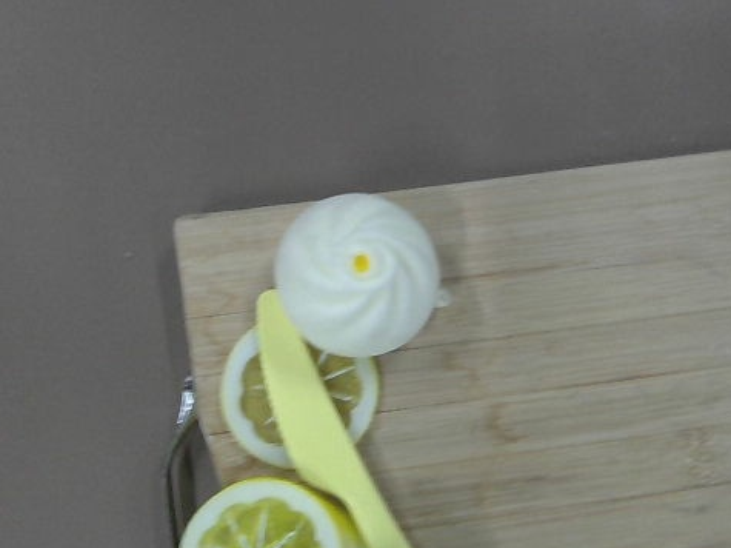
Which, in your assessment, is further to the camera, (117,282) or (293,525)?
(117,282)

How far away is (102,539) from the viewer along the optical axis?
0.28 metres

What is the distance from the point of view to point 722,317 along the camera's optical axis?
0.28 m

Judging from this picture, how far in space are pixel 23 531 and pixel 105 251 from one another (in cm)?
11.5

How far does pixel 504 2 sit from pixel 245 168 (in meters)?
0.13

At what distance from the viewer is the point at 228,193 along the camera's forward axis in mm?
301

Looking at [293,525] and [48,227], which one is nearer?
[293,525]

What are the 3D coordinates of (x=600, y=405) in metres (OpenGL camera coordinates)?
(0.093, -0.052, -0.277)

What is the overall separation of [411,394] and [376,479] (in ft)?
0.12

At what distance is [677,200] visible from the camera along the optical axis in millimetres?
288

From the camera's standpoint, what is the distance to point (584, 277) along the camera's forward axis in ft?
0.93

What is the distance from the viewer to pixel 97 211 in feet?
0.98

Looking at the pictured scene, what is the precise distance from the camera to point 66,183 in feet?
0.99

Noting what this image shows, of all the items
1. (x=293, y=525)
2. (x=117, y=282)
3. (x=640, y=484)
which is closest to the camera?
(x=293, y=525)

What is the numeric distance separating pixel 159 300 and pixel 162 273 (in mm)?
11

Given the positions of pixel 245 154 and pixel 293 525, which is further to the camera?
pixel 245 154

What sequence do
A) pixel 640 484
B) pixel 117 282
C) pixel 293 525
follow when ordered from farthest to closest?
pixel 117 282 > pixel 640 484 > pixel 293 525

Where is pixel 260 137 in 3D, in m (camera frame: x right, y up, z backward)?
(-0.044, 0.057, -0.304)

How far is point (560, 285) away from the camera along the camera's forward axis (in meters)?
0.28

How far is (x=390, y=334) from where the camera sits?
0.25m

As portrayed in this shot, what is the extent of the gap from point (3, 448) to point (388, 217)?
0.18 meters

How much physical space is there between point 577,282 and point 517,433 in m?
0.07

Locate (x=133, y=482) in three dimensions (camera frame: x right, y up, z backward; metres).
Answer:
(-0.092, -0.083, -0.285)
